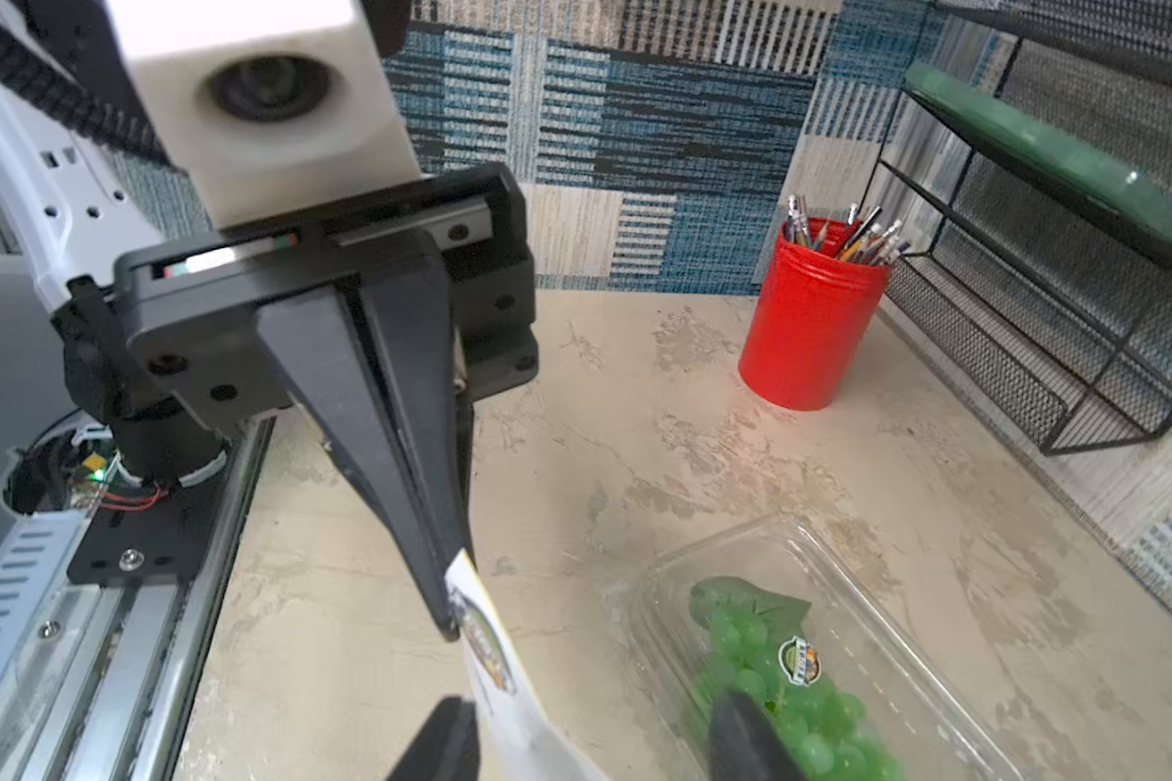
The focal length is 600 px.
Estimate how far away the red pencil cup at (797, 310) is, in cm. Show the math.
Actual size ~ 10.3 cm
Edge pixels: (759, 298), (864, 331)
Size in pixels = sqrt((864 - 759)**2 + (331 - 298)**2) = 110 px
Depth = focal length * actual size / size in pixels = 600 * 10.3 / 110 = 56.2 cm
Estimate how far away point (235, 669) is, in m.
0.354
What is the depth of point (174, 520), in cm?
41.2
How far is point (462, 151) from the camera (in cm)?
67.7
